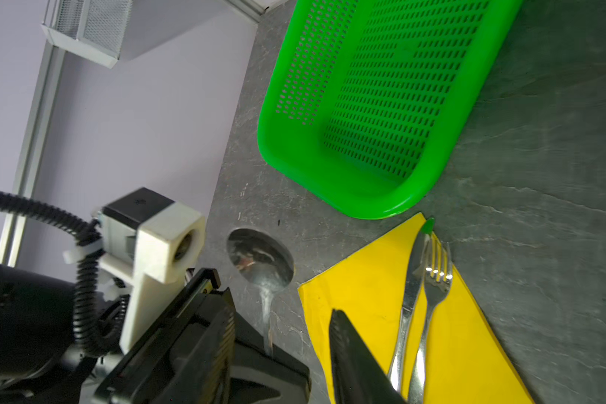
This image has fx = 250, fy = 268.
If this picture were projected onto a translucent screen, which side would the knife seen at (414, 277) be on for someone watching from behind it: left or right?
left
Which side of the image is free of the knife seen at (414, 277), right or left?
left
